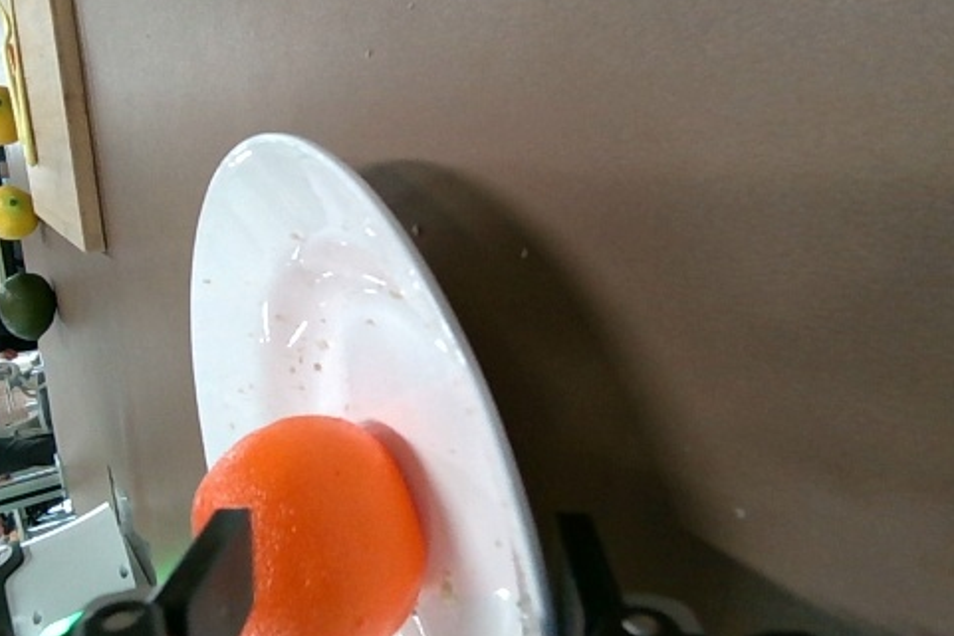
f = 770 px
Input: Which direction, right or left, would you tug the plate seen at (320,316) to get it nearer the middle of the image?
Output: right
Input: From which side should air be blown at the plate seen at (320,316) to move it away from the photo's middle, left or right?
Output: right
